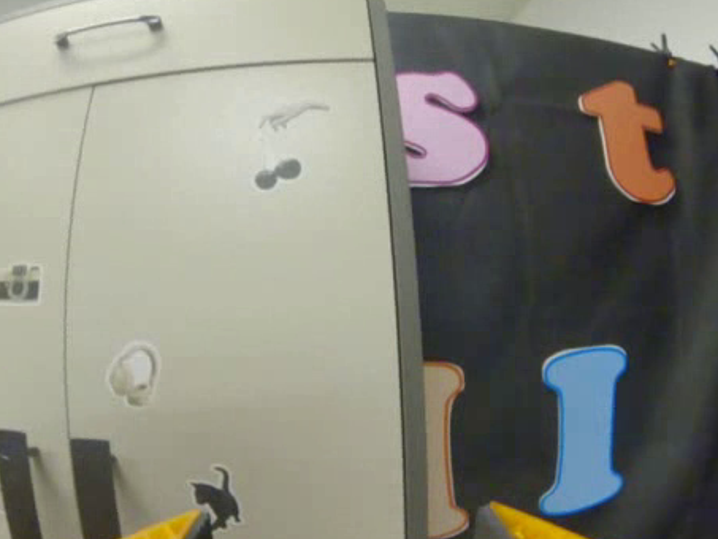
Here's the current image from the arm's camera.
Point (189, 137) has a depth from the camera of 0.381 m.
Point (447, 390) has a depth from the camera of 0.680 m.
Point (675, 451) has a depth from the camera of 0.675 m.
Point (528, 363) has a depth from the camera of 0.698 m.
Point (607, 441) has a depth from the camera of 0.687 m.
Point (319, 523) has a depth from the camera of 0.319 m.
